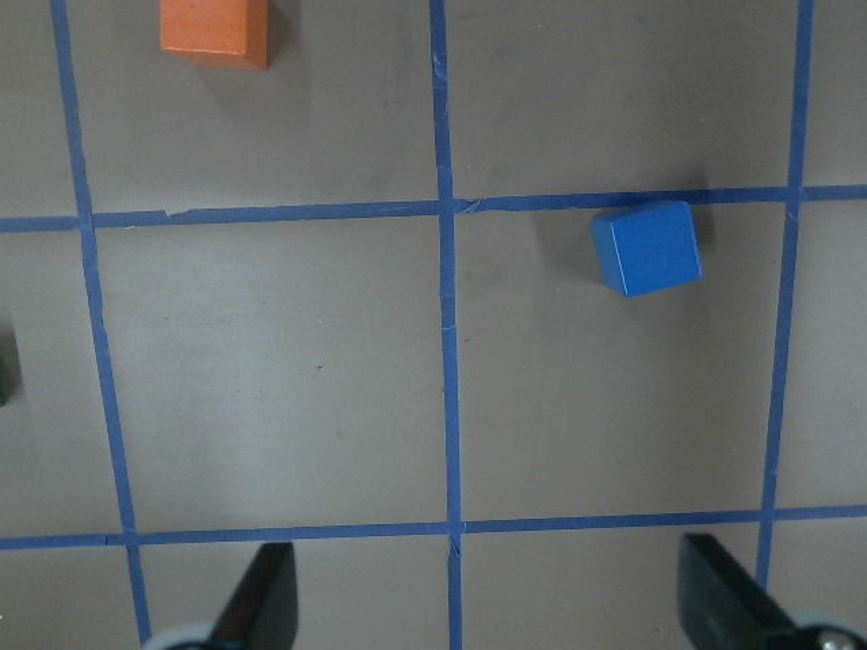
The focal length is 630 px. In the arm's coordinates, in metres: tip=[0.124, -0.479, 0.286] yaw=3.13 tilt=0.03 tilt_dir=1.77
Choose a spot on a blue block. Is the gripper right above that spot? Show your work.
Blue block: pixel (645, 243)
Going straight down, the gripper lands at: (451, 349)
Offset right in the picture: about 0.118 m
Offset up in the picture: about 0.072 m
Picture right, in the arm's axes = (cos(yaw), sin(yaw)) = (cos(3.13), sin(3.13)) = (-1.000, 0.012)
Picture up, in the arm's axes = (-sin(yaw), cos(yaw)) = (-0.012, -1.000)
Move = offset right * picture right + offset up * picture up = 0.118 * (-1.000, 0.012) + 0.072 * (-0.012, -1.000) = (-0.119, -0.071) m
Target = tip + move = (0.124, -0.479) + (-0.119, -0.071) = (0.005, -0.550) m
Length of the move = sqrt((-0.119)^2 + (-0.071)^2) = 0.139 m
Lined up (within 0.02 m)? 0.139 >= 0.02, so no
